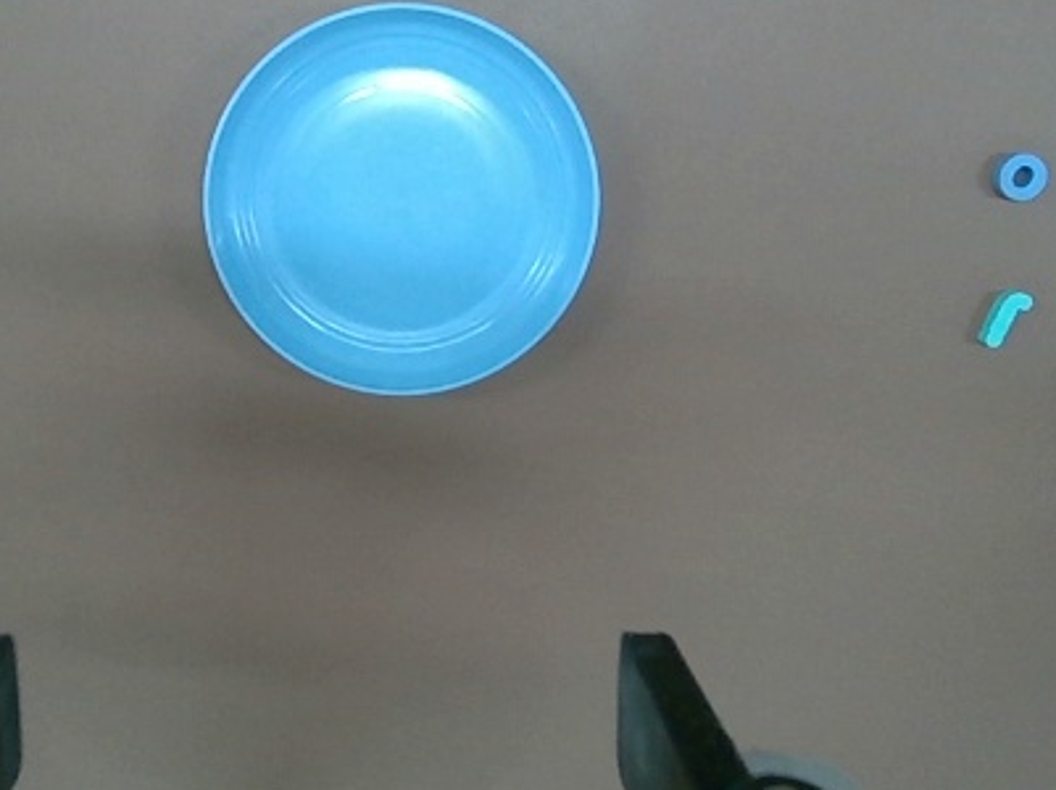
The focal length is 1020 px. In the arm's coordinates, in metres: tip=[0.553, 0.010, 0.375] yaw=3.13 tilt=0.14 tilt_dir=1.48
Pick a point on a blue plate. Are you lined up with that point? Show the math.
Blue plate: pixel (404, 198)
Where the gripper would land: (371, 228)
Offset right in the picture ≈ 0.017 m
Offset up in the picture ≈ 0.015 m
Picture right, in the arm's axes = (cos(yaw), sin(yaw)) = (cos(3.13), sin(3.13)) = (-1.000, 0.012)
Picture up, in the arm's axes = (-sin(yaw), cos(yaw)) = (-0.012, -1.000)
Move = offset right * picture right + offset up * picture up = 0.017 * (-1.000, 0.012) + 0.015 * (-0.012, -1.000) = (-0.017, -0.015) m
Target = tip + move = (0.553, 0.010) + (-0.017, -0.015) = (0.536, -0.005) m
Length of the move = sqrt((-0.017)^2 + (-0.015)^2) = 0.023 m
Lined up (within 0.02 m)? 0.023 >= 0.02, so no
